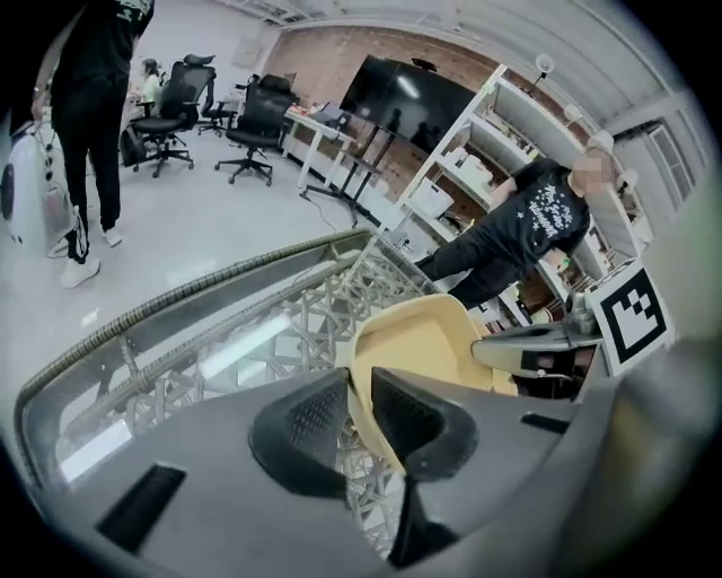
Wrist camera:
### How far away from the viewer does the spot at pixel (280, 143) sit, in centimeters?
The camera is 132.2 cm from the spot at pixel (280, 143).

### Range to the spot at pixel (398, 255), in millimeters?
It's about 359 mm away.

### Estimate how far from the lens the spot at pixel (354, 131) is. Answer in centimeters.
It's about 172.0 cm away.

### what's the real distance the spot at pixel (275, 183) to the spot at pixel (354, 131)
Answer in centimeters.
Best guess: 120.3 cm.

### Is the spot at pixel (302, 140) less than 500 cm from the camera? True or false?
true

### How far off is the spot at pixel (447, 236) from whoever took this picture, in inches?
Estimated at 46.0 in.

